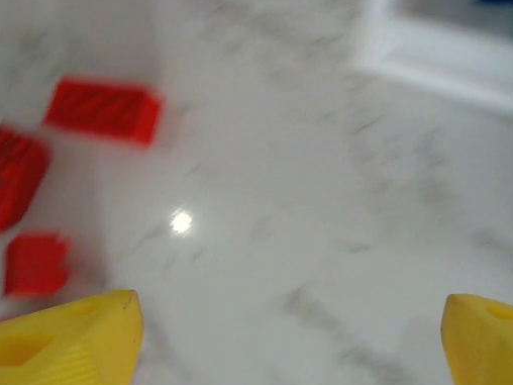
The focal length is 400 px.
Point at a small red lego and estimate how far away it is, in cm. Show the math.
Location: (37, 272)
Endpoints: (35, 297), (38, 232)
Apparent span = sqrt((38 - 35)**2 + (297 - 232)**2) = 65 px
True span ~ 3.3 cm
Depth = focal length * true span / apparent span = 400 * 3.3 / 65 = 20.3 cm
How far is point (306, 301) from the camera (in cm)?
19.8
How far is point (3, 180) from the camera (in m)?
0.23
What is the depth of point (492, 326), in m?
0.07
